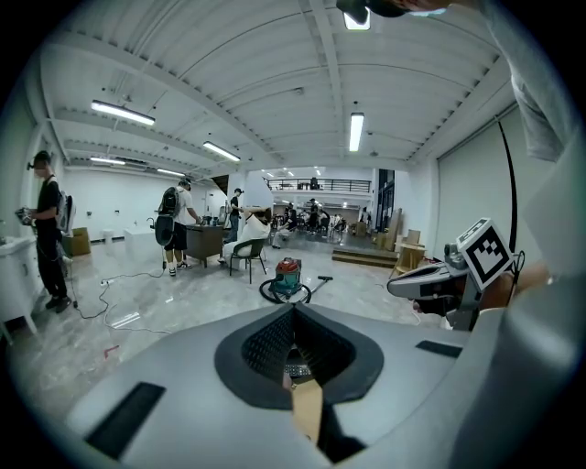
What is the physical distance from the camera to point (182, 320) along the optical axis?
39.62 inches

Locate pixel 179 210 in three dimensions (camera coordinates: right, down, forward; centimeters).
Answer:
(-171.4, -40.0, 175.2)

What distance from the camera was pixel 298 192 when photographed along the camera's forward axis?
527.7 centimetres

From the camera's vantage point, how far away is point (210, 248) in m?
2.334

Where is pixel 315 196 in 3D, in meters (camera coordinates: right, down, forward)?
(0.929, -1.565, 5.252)

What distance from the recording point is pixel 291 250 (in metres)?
4.122

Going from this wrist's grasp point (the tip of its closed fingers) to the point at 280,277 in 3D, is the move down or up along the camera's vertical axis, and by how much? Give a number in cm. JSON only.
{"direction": "down", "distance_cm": 45.5}

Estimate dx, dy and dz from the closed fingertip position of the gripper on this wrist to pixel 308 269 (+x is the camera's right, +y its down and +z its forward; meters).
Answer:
(0.320, 0.614, 2.599)

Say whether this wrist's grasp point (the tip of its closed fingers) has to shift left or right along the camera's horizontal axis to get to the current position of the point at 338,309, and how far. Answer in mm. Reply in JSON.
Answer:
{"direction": "right", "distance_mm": 544}

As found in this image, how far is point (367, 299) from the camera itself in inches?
66.27

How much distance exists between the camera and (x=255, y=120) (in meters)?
2.207

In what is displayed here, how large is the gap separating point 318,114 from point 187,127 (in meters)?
2.755

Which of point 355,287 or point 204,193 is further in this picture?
point 204,193

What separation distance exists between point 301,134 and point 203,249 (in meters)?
3.118

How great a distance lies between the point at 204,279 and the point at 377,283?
112.52 inches

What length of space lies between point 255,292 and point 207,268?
1.178m

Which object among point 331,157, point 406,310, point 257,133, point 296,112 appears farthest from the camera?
point 331,157

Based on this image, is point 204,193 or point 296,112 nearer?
point 296,112

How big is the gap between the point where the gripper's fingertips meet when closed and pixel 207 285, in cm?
210.2

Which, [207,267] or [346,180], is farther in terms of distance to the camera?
[346,180]

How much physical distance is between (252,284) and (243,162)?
14.114 feet

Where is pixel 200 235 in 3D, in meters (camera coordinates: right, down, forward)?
(-1.598, -0.010, 2.191)

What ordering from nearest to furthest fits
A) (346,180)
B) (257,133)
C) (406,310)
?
(406,310) < (257,133) < (346,180)

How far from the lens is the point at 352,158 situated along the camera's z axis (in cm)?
339.0

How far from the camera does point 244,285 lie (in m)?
1.876

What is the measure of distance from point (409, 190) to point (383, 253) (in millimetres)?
1916

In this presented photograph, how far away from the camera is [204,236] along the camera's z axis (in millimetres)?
2211
